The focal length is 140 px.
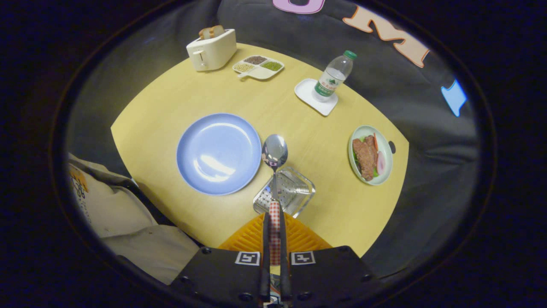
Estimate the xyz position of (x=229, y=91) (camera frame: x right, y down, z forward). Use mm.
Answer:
(-144, -244, 370)

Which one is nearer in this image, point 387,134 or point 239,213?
point 239,213

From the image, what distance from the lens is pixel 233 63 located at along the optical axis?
404 millimetres

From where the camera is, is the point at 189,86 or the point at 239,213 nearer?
the point at 239,213

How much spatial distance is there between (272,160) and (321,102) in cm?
31.6

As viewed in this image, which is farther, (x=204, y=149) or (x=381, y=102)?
(x=381, y=102)

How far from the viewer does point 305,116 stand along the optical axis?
37.4 cm

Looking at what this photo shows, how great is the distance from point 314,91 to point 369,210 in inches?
17.40

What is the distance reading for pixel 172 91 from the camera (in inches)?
13.78

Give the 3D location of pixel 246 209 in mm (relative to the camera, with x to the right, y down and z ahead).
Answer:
(-69, 135, 304)

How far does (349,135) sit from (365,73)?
30.3 cm

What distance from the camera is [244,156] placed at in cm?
32.4

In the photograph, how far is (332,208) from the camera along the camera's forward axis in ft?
1.056

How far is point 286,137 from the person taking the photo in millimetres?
354

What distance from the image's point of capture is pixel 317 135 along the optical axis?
36.3cm

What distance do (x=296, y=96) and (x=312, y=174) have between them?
27.0cm

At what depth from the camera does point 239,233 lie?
9.8cm

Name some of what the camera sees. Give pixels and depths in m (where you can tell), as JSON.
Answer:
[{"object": "plate", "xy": [217, 153], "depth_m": 0.319}, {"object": "spoon", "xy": [274, 165], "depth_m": 0.199}, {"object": "wire cutlery holder", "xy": [285, 193]}]
